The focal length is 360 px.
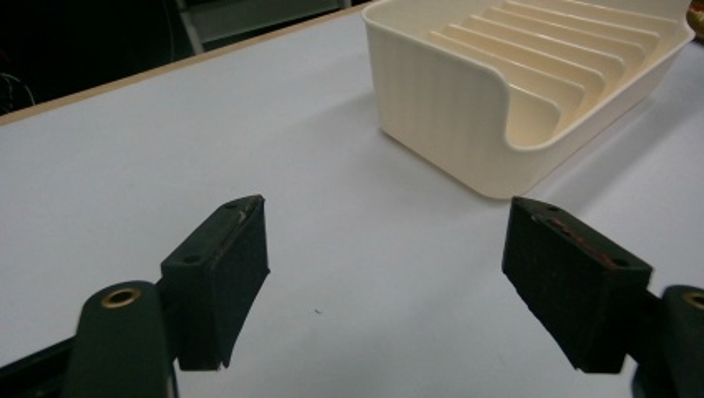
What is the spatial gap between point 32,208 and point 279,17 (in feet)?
5.230

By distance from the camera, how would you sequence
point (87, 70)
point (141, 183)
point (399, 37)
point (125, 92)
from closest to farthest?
point (399, 37)
point (141, 183)
point (125, 92)
point (87, 70)

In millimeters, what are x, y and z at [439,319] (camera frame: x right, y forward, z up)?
(44, 182, -61)

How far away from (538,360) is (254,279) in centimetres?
14.4

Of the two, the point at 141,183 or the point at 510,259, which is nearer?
the point at 510,259

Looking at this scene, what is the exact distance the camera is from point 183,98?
0.361m

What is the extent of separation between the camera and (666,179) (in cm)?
24.0

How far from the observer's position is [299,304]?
19.3 cm

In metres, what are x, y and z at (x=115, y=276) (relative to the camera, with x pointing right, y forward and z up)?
(-0.141, 0.213, -0.046)

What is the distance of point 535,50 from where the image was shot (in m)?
0.246

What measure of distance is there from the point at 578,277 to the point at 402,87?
18.6 cm

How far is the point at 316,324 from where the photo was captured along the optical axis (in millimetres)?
184

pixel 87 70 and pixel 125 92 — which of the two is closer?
pixel 125 92

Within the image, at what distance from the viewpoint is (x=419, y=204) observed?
238mm

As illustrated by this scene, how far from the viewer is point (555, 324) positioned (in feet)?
0.270

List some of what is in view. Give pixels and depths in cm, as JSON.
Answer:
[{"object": "cream tray", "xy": [500, 92], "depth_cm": 17.8}]

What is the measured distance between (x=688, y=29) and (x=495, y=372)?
0.288 metres

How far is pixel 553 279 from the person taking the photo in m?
0.082
